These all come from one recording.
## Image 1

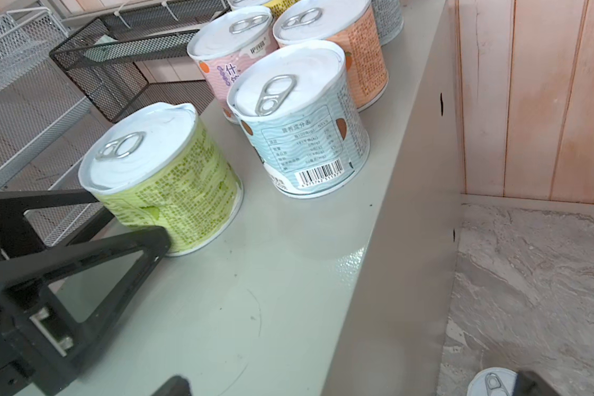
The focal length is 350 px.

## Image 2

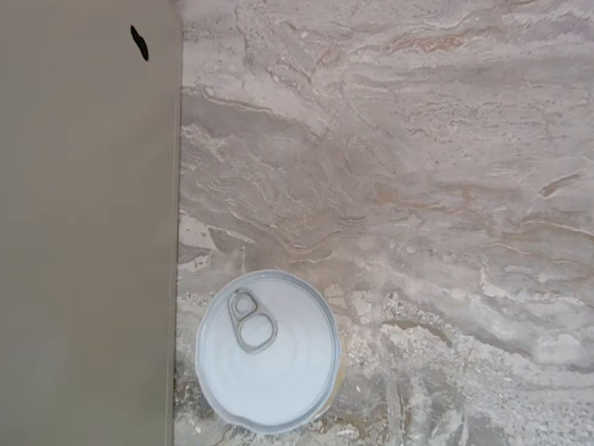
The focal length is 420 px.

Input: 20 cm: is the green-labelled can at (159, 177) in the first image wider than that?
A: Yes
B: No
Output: B: No
